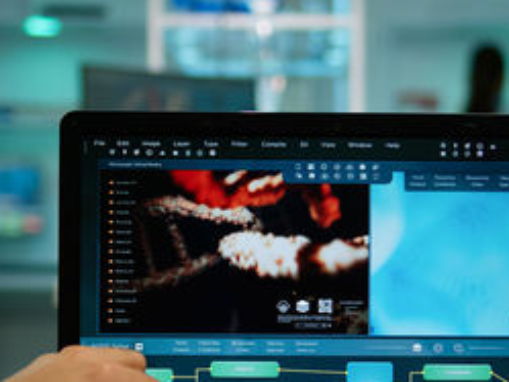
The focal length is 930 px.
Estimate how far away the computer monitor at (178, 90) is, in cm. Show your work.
Opposite edges: (80, 86), (255, 90)
Actual span ≈ 36.2 cm
Apparent span = √((255 - 80)² + (90 - 86)²) = 175 px
Distance = focal length · actual span / apparent span = 930 · 36.2 / 175 = 192.4 cm
